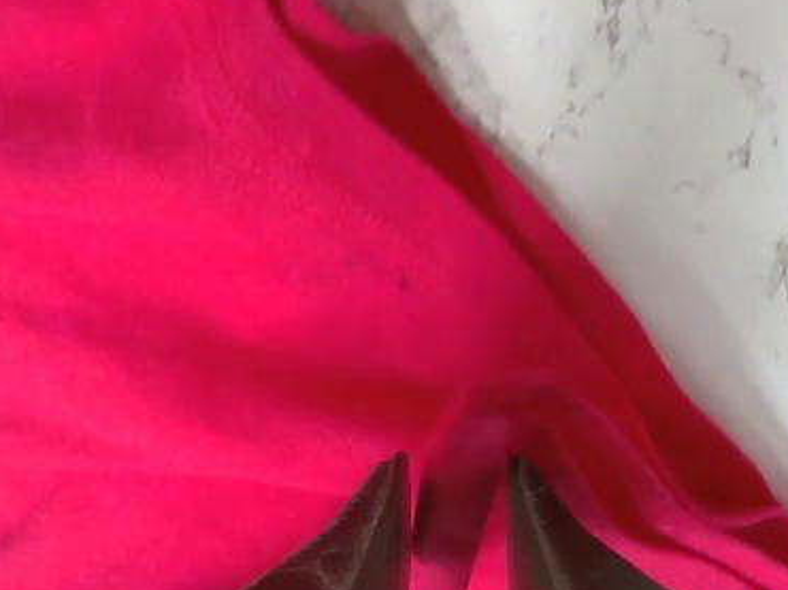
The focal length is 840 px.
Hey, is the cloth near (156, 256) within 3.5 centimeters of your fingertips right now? No.
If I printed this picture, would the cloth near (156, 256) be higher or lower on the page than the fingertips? Higher.
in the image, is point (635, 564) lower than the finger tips Yes.
